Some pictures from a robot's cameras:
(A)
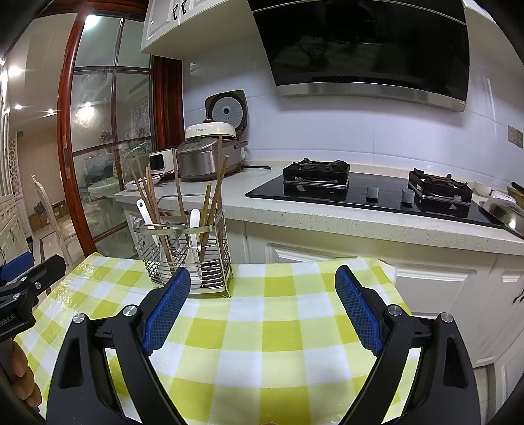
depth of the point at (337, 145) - 871 millimeters
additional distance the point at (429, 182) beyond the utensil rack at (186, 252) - 152 millimeters
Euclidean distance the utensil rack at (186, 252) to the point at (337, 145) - 838 millimeters
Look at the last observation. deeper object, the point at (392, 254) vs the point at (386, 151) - the point at (386, 151)
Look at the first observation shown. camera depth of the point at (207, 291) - 319 millimeters
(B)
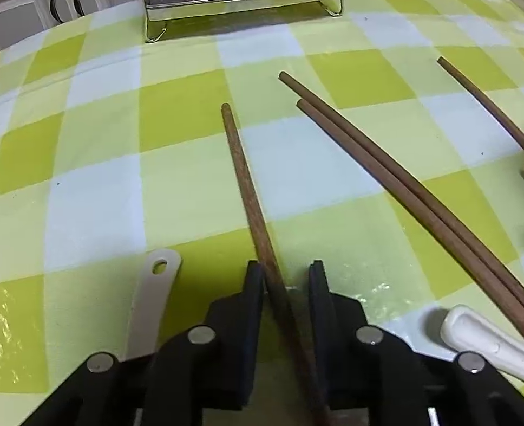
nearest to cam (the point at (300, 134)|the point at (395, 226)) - the point at (395, 226)
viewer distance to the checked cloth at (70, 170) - 165 millimeters
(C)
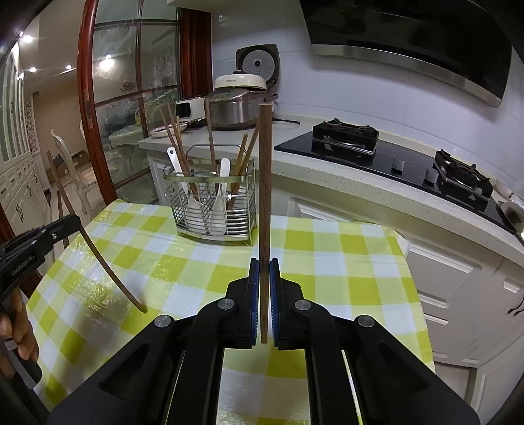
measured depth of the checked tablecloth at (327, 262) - 339 millimeters
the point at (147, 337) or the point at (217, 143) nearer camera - the point at (147, 337)
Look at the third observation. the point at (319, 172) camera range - 433 millimeters
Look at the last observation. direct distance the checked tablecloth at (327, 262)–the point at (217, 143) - 518 millimeters
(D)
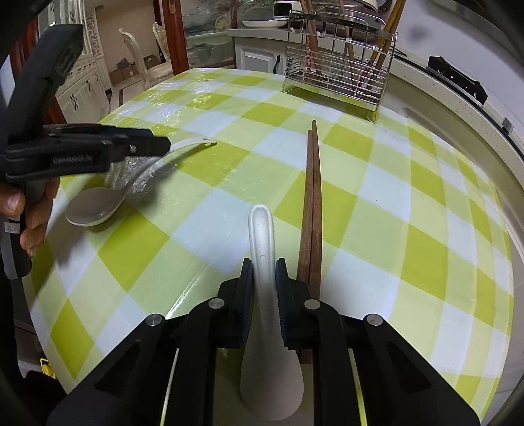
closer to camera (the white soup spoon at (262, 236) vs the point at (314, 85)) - the white soup spoon at (262, 236)
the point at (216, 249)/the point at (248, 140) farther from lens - the point at (248, 140)
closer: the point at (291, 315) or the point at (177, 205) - the point at (291, 315)
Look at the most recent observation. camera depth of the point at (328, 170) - 183 millimeters
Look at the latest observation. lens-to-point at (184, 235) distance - 145 millimeters
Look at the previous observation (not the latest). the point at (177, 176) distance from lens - 297 millimeters
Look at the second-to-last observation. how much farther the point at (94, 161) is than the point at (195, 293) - 470 millimeters
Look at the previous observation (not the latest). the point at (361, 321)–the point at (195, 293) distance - 279 millimeters
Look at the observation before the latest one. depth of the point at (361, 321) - 63 millimeters
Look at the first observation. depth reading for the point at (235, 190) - 658 millimeters
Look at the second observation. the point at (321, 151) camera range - 164 millimeters
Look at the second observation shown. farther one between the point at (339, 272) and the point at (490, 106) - the point at (490, 106)
